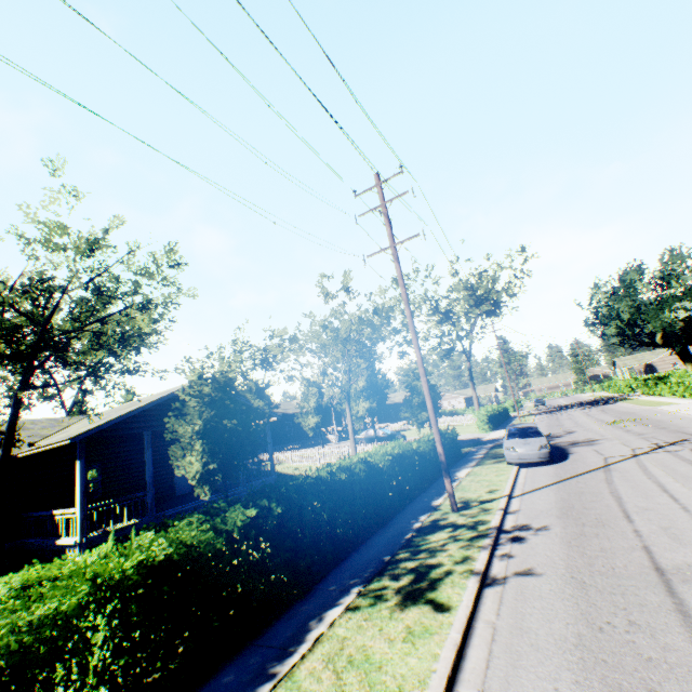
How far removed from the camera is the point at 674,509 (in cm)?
787

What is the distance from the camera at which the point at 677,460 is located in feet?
39.0

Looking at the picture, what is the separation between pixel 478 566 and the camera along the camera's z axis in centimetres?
672

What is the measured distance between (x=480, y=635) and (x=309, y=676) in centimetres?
243

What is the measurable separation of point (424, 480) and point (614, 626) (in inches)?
420

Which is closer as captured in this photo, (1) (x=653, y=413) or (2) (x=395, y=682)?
(2) (x=395, y=682)

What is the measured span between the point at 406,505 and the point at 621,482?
6645mm

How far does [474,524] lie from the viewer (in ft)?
29.6

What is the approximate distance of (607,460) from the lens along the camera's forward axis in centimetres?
1375

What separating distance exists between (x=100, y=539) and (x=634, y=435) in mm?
24653

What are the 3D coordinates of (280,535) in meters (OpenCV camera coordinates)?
(-1.34, 3.88, 7.07)

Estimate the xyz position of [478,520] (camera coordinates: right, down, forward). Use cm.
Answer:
(355, 468, 927)

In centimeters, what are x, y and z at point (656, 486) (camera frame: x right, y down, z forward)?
(868, 391, 966)

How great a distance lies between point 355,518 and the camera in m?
9.56

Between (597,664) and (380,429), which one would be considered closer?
(597,664)

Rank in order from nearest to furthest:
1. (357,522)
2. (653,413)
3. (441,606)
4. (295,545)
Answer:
(441,606)
(295,545)
(357,522)
(653,413)

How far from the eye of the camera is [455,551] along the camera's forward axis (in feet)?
24.8

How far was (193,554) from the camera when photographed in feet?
17.9

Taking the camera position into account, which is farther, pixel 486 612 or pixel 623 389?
pixel 623 389

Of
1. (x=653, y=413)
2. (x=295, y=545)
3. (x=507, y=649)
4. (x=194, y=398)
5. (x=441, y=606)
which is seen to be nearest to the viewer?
(x=507, y=649)

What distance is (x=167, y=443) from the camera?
67.8ft

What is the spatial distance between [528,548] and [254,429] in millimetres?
9174

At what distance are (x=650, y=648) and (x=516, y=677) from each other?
164 cm
